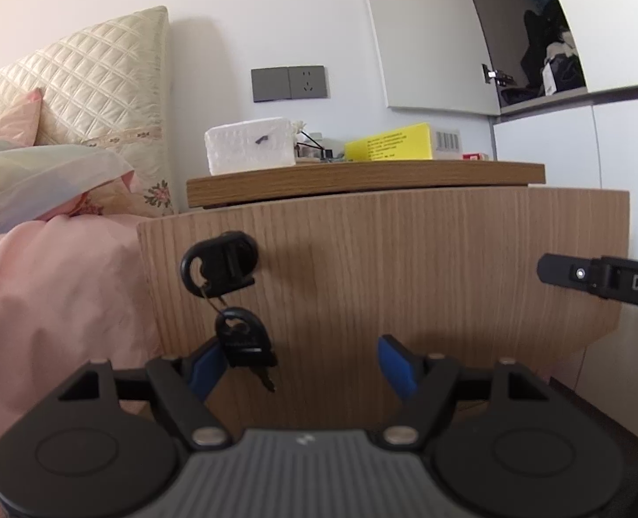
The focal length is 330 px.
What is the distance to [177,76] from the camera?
2.067 ft

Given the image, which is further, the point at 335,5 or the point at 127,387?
the point at 335,5

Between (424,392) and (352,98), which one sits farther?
(352,98)

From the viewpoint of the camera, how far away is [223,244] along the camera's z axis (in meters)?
0.130

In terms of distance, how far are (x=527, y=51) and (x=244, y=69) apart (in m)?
0.863

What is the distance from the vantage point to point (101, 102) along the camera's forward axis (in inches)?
19.15

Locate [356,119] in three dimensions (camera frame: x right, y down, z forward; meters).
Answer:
(0.090, -0.333, 0.726)

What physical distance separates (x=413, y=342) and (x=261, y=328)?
0.283 ft

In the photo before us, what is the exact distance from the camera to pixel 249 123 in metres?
0.311

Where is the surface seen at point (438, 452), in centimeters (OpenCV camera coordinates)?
(2.4, 3.8, 5.3)

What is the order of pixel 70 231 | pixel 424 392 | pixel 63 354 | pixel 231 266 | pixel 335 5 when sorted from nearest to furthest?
pixel 424 392 → pixel 231 266 → pixel 63 354 → pixel 70 231 → pixel 335 5

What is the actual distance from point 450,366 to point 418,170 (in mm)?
240

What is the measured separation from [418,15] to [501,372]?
0.936m

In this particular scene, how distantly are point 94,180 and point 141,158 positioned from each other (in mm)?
212

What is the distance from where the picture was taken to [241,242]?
5.38 inches

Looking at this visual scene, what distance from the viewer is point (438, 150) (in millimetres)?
306

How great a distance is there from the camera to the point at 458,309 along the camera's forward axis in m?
0.173

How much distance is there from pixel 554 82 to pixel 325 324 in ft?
2.775

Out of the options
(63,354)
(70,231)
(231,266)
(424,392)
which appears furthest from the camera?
(70,231)

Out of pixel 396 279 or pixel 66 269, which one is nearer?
pixel 396 279

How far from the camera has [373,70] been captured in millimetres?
707

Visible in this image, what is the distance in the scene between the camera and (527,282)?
184 mm

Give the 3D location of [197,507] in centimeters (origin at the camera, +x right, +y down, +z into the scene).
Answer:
(-1.9, 4.0, 3.8)
